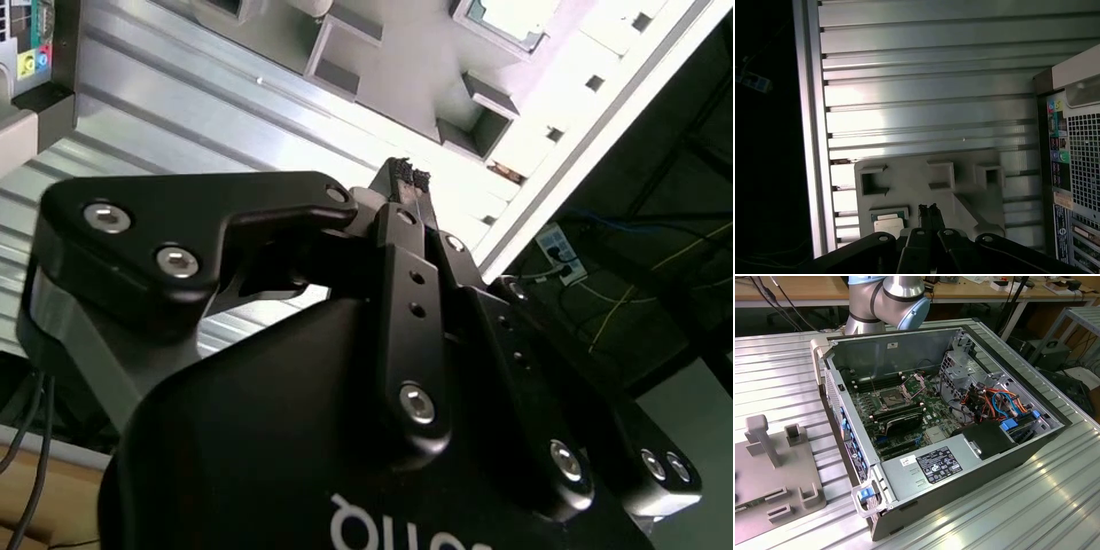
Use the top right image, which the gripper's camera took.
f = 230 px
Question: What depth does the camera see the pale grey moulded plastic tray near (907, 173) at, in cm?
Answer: That's 33.6 cm.

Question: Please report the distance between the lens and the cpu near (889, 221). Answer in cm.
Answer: The camera is 32.0 cm from the cpu near (889, 221).

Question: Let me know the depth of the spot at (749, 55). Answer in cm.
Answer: Estimated at 114.3 cm.

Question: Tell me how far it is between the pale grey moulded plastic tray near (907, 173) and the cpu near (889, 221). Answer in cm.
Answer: The distance is about 7.3 cm.

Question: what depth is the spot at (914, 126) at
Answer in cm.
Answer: I'd estimate 34.0 cm.

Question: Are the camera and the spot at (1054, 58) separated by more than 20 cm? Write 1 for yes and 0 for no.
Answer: 1

